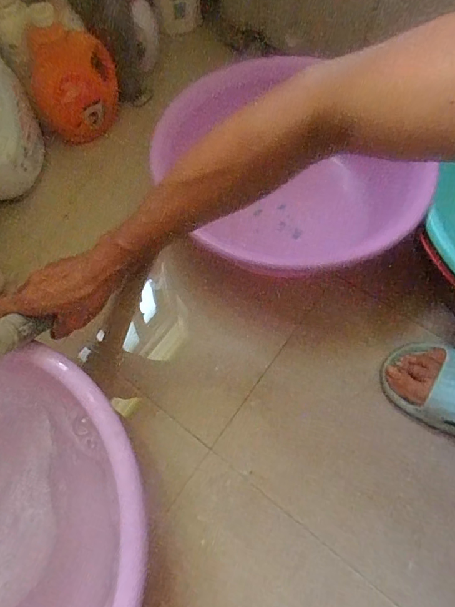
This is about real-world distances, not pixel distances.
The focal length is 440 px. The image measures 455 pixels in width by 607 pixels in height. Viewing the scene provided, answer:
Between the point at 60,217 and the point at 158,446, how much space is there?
44.7 centimetres

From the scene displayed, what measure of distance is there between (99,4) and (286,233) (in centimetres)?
52.5

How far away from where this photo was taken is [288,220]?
68.6 cm

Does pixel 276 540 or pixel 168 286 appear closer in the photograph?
pixel 276 540

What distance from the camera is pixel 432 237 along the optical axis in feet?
1.756

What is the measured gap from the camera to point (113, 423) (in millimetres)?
427

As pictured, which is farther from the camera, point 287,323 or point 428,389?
point 287,323

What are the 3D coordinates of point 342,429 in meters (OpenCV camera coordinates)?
(0.140, 0.153, 0.574)

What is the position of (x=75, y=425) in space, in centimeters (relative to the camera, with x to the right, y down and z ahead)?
(-16.1, 12.7, 46.8)

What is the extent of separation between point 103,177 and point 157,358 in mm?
386

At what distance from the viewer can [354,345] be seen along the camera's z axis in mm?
608

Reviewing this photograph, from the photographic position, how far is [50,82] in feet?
2.151

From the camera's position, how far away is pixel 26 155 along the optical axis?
0.657m

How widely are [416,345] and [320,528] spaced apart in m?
0.254

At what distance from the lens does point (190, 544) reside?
51.3cm

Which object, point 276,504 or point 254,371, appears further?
point 254,371

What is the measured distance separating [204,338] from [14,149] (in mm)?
405

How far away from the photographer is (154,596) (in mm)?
497

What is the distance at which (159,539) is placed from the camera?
0.513 metres

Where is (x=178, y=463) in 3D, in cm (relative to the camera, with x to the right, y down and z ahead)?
(-5.9, 18.8, 54.2)
